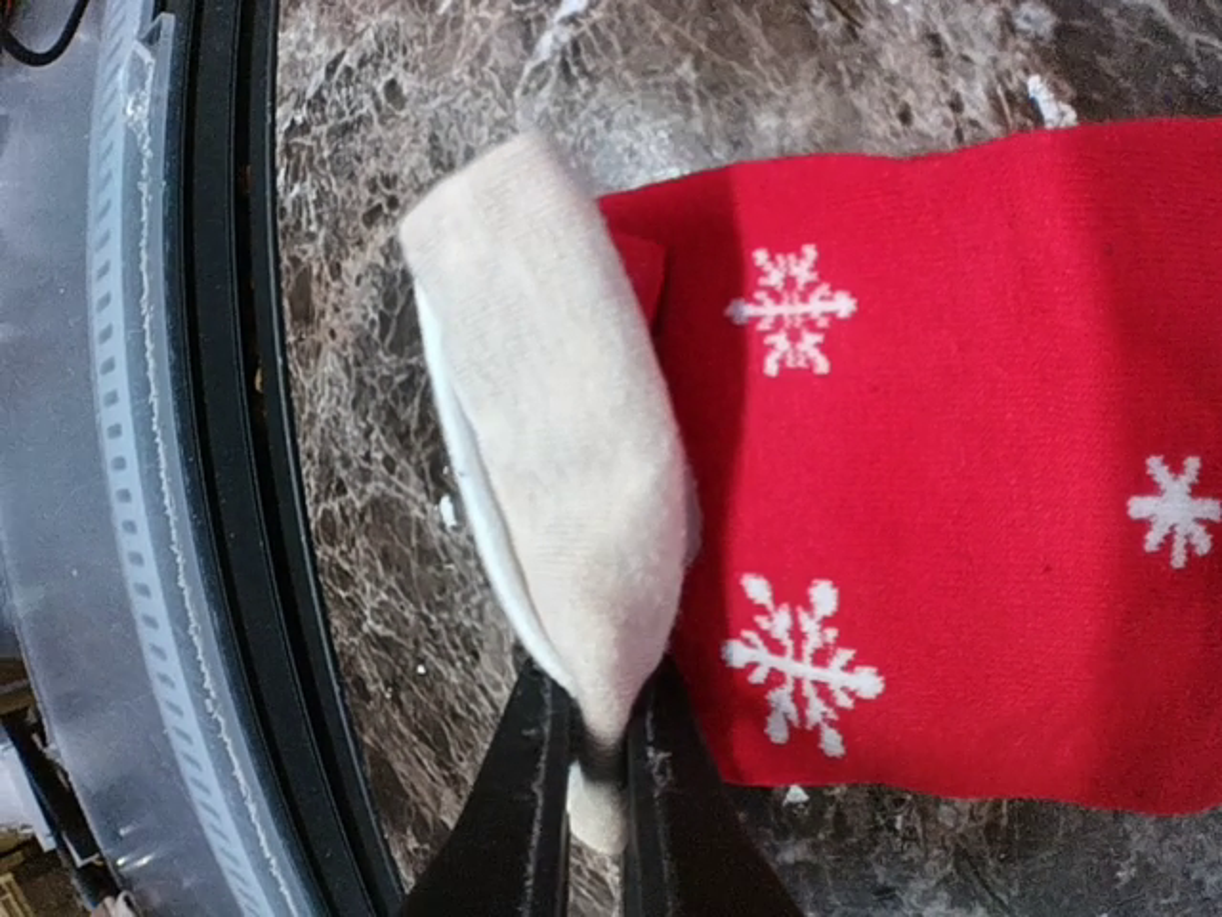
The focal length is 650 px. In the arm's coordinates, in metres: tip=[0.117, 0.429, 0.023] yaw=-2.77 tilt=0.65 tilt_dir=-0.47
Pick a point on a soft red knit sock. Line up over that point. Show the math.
Soft red knit sock: pixel (944, 363)
Going straight down, the gripper lands at: (599, 693)
Error right in the picture ≈ 0.038 m
Error up in the picture ≈ 0.042 m
Picture right, in the arm's axes = (cos(yaw), sin(yaw)) = (cos(-2.77), sin(-2.77)) = (-0.932, -0.363)
Picture up, in the arm's axes = (-sin(yaw), cos(yaw)) = (0.363, -0.932)
Move = error right × picture right + error up × picture up = 0.038 × (-0.932, -0.363) + 0.042 × (0.363, -0.932) = (-0.020, -0.053) m
Target = tip + move = (0.117, 0.429) + (-0.020, -0.053) = (0.097, 0.376) m
Distance to move = √((-0.020)² + (-0.053)²) = 0.057 m
Lined up before the move (within 0.02 m)? 0.057 ≥ 0.02, so no
